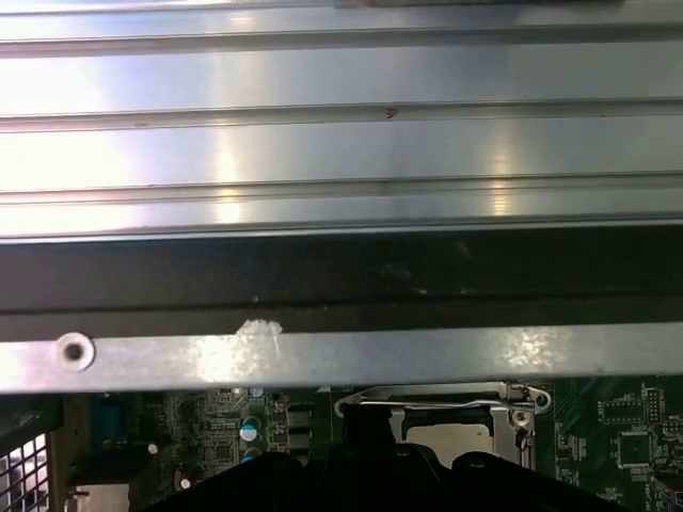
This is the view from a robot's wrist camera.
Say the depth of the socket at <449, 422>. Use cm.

19.4 centimeters

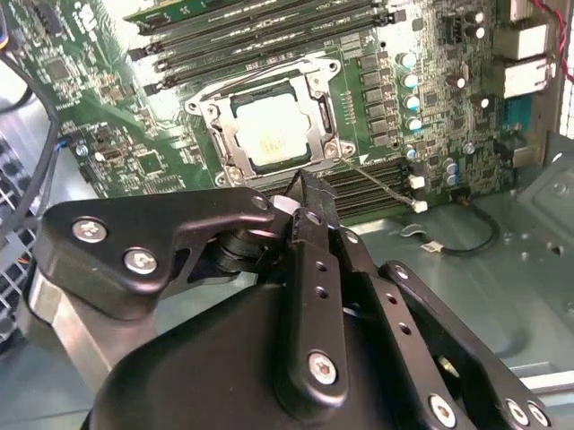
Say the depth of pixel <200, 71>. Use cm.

22.0 centimeters

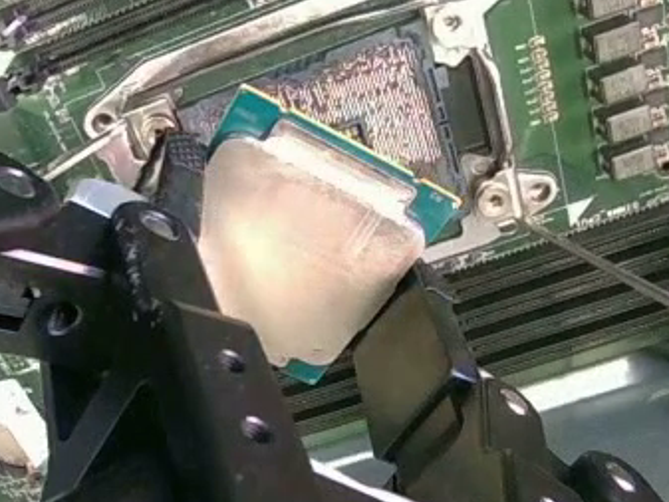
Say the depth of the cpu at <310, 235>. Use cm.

14.2 centimeters

